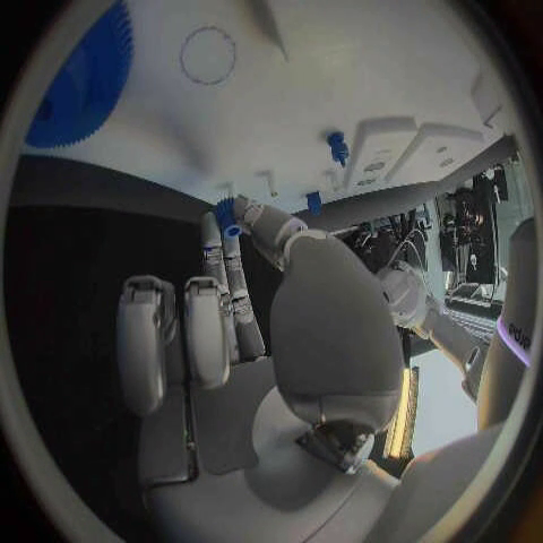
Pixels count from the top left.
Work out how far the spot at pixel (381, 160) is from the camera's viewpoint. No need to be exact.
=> 12 centimetres
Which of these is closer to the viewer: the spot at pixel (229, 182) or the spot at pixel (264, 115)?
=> the spot at pixel (264, 115)
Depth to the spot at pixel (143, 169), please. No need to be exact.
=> 8 centimetres
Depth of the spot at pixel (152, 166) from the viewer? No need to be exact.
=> 8 centimetres
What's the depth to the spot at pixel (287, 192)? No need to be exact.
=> 19 centimetres
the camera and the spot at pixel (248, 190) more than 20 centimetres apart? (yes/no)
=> no
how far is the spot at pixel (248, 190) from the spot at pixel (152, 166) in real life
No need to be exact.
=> 10 centimetres
